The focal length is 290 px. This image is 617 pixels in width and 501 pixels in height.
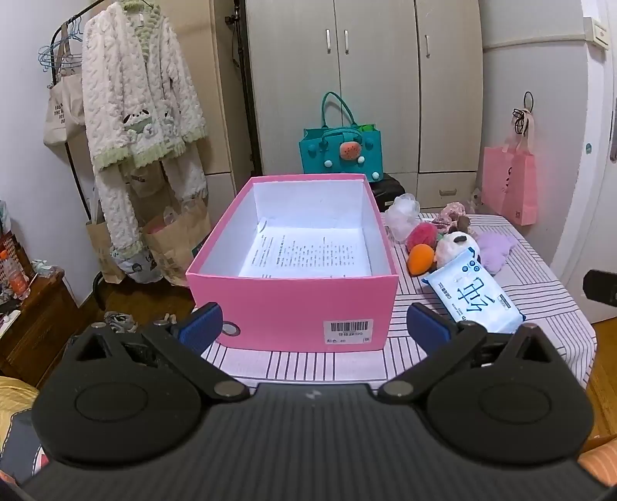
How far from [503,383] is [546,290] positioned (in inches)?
17.60

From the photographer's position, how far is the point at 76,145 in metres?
1.017

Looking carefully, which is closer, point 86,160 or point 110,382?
point 110,382

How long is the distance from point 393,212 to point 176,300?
1.258 metres

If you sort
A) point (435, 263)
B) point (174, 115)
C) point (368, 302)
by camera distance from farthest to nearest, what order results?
point (174, 115) > point (435, 263) > point (368, 302)

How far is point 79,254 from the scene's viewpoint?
1.137 m

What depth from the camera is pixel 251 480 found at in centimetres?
3.4

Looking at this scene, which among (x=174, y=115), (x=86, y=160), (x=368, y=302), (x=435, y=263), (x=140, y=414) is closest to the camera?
(x=140, y=414)

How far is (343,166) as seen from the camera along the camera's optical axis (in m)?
1.032

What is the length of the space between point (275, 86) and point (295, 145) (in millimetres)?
268

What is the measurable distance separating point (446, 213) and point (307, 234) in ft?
0.827

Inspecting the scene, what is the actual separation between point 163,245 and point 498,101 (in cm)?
158.8

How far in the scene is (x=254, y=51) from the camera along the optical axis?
3.137 feet

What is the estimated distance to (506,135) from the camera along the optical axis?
0.969 meters

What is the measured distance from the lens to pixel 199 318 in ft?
0.358

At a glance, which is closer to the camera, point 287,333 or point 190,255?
point 287,333

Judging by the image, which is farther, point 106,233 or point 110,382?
point 106,233

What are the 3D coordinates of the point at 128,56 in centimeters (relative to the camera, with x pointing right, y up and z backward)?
(-61.0, 60.7, -67.0)

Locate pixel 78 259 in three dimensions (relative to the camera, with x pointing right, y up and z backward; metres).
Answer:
(-1.207, -0.112, -1.127)

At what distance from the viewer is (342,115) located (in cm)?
111.0

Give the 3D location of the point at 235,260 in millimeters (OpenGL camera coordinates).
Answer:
(-112, -34, -417)

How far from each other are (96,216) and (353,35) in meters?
1.419

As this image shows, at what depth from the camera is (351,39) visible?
3.119ft
